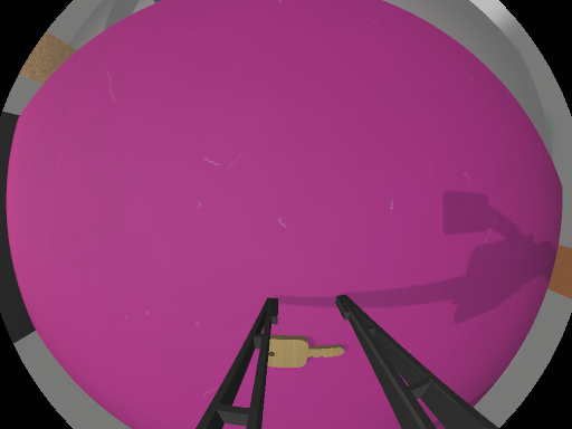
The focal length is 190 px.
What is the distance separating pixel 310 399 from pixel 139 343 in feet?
0.455

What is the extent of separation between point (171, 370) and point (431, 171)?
8.78 inches

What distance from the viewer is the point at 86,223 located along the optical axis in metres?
0.083

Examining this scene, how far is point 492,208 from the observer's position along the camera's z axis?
7.9 cm

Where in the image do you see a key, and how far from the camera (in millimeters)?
(296, 351), 83 millimeters

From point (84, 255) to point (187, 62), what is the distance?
0.161 metres

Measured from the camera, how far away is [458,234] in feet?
0.264

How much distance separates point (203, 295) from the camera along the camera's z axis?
8.5 cm

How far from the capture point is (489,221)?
79 millimetres

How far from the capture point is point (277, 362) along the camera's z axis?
8.4 centimetres

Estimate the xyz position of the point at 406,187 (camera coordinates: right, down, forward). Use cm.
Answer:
(5.9, -1.4, 7.9)

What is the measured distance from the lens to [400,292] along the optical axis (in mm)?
83

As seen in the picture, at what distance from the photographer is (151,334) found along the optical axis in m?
0.089

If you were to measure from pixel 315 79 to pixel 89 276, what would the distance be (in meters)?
0.210

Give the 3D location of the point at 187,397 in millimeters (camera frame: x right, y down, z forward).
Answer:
(-90, 166, 95)
